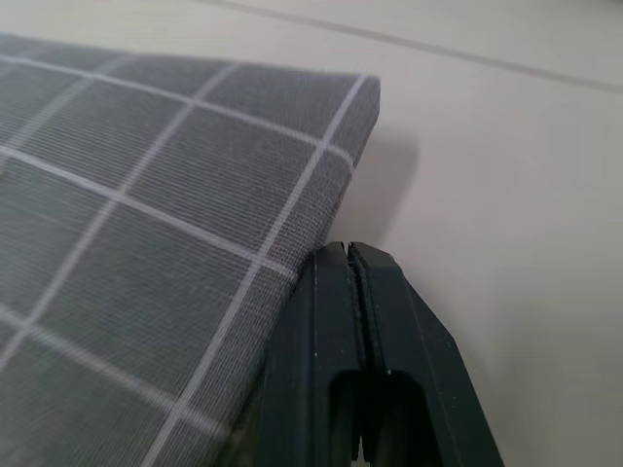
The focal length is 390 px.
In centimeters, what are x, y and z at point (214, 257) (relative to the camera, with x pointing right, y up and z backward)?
(-2.1, -0.5, -8.7)

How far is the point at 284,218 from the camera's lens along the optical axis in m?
0.090

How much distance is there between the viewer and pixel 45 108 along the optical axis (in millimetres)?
115

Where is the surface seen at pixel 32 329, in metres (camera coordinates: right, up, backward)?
(-0.061, -0.021, -0.084)

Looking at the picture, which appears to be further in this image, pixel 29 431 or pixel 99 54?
pixel 99 54

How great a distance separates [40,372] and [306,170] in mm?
74

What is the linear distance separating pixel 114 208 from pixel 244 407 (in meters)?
0.058

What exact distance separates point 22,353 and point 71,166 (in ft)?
0.160

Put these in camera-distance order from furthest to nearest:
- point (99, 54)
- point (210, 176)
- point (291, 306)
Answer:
point (99, 54)
point (210, 176)
point (291, 306)

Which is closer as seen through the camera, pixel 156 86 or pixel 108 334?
pixel 108 334

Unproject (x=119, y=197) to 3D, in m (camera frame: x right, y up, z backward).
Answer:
(-0.047, 0.009, -0.097)

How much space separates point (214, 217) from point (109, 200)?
2.9cm

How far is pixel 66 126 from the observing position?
0.363 ft

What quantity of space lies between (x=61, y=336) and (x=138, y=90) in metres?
0.074

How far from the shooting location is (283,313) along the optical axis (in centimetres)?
7.0

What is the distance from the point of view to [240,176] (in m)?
0.097

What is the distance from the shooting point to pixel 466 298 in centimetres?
10.8

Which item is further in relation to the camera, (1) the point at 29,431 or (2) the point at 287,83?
(2) the point at 287,83

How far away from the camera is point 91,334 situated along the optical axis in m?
0.083

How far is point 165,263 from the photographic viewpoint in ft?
0.288

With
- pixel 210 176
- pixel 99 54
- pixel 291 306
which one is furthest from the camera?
pixel 99 54

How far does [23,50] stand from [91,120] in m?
0.052

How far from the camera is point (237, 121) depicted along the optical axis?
106 millimetres
